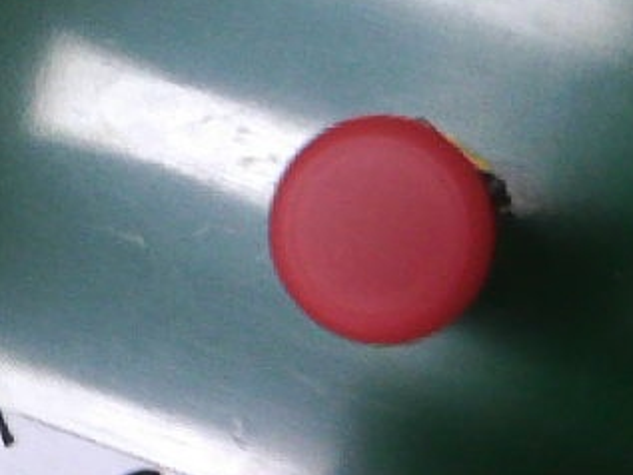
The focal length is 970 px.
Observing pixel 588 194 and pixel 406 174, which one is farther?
pixel 588 194

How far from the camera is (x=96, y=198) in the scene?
242 mm

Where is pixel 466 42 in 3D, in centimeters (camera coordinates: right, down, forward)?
(3.5, -4.5, 22.6)

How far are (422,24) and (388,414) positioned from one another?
0.092 m

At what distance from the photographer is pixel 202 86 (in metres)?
0.238

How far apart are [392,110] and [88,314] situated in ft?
0.285

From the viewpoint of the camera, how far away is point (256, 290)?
0.774ft

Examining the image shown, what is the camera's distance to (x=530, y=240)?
0.224m

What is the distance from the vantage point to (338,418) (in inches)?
9.13

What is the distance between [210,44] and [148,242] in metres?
0.049

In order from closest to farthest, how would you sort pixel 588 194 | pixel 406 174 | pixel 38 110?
pixel 406 174
pixel 588 194
pixel 38 110

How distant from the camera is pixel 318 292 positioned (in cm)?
13.0

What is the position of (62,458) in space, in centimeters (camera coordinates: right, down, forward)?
(-8.1, 7.2, 32.8)

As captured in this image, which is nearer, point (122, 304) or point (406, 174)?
point (406, 174)

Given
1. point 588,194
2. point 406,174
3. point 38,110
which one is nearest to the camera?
point 406,174

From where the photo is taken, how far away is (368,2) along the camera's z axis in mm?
231

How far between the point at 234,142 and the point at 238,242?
0.024 m

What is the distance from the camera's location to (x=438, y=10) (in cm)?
22.8

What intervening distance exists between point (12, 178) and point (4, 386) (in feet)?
0.162

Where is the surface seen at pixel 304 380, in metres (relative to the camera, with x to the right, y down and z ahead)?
(-0.003, 0.034, 0.234)

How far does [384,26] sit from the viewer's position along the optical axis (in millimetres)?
231

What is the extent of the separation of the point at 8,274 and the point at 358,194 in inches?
5.54

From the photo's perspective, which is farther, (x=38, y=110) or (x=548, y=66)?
(x=38, y=110)
